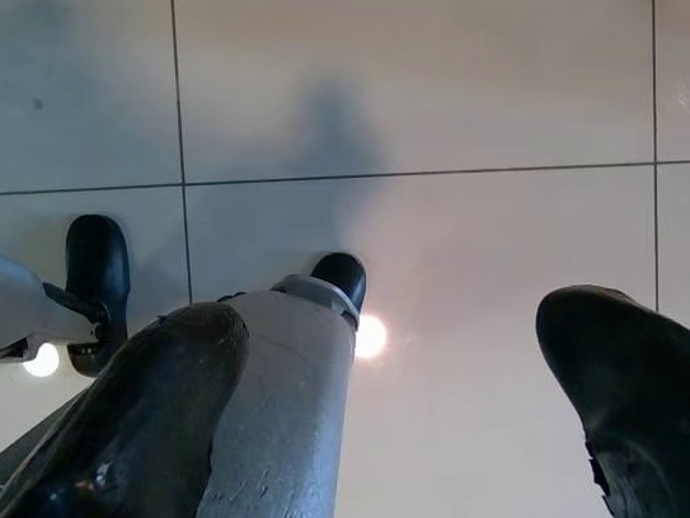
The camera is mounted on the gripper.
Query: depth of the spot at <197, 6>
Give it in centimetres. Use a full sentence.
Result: In camera coordinates, the spot at <197, 6> has a depth of 60.7 centimetres.
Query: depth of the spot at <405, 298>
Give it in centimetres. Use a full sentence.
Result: In camera coordinates, the spot at <405, 298> has a depth of 61.9 centimetres.
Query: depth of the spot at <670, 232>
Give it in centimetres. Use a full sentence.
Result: In camera coordinates, the spot at <670, 232> has a depth of 61.1 centimetres.
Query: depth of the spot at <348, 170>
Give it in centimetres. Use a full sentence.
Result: In camera coordinates, the spot at <348, 170> has a depth of 60.3 centimetres.
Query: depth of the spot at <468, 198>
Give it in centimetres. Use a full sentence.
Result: In camera coordinates, the spot at <468, 198> has a depth of 61.1 centimetres.
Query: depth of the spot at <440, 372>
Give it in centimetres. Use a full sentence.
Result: In camera coordinates, the spot at <440, 372> has a depth of 62.3 centimetres.
